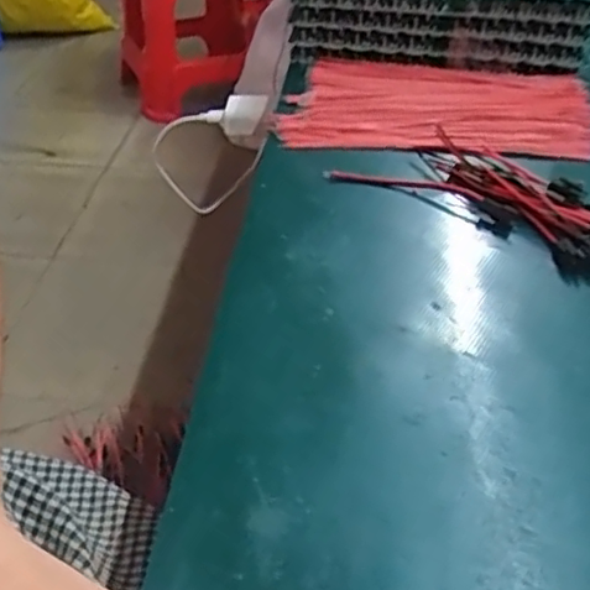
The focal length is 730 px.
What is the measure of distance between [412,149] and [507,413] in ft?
0.65

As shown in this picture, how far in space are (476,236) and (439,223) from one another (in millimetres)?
22

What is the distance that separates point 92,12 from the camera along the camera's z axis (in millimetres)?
2334

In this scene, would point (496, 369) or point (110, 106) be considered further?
point (110, 106)

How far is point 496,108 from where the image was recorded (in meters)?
0.44

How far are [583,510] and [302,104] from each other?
0.943ft

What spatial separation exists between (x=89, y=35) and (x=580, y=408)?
7.575 feet

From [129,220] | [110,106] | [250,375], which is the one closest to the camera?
[250,375]

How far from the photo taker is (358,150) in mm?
419

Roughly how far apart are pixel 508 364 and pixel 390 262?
7.3 cm

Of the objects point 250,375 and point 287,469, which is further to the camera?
point 250,375

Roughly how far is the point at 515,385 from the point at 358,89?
0.826ft

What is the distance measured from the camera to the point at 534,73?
1.656 ft

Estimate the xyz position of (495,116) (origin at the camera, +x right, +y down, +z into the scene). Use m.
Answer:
(0.117, -0.104, 0.434)

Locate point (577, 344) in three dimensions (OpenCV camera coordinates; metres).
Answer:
(0.114, 0.020, 0.298)

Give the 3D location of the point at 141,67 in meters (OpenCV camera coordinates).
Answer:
(-0.408, -0.604, 1.959)

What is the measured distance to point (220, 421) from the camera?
256mm

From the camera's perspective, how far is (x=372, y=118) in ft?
1.44

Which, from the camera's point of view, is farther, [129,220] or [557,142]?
[129,220]

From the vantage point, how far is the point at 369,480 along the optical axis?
24.0cm

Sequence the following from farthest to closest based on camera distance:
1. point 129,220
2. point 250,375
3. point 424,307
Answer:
point 129,220
point 424,307
point 250,375

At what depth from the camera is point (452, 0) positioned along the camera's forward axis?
0.49 metres

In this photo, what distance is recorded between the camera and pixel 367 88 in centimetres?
46.3
